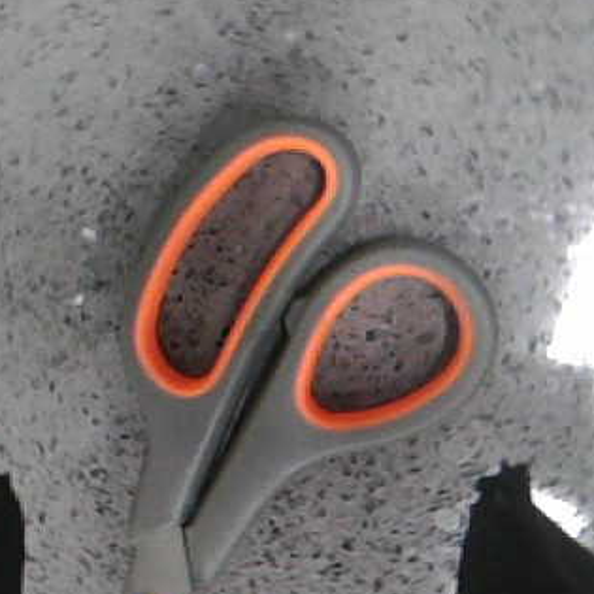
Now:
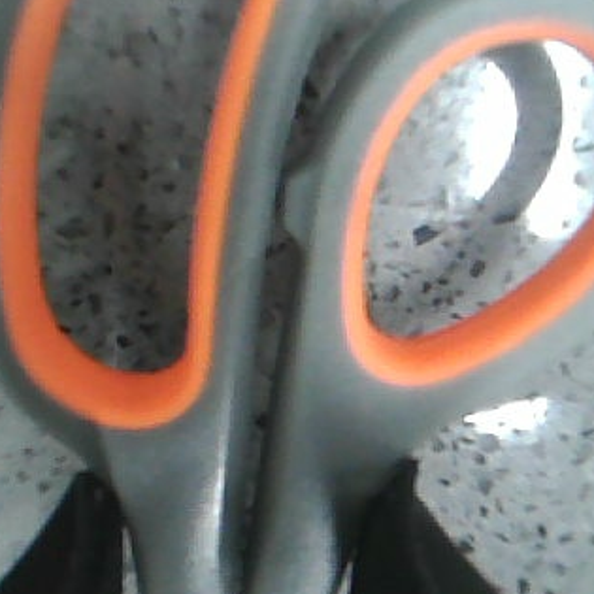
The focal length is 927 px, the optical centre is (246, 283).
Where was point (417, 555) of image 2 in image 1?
on the gripper
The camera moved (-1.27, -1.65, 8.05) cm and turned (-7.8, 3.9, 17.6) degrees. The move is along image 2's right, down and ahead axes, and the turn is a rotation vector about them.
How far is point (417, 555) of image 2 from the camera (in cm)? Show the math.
Match in image 1: it moves with the camera, so can't triangulate
Depth ≈ 9.3 cm
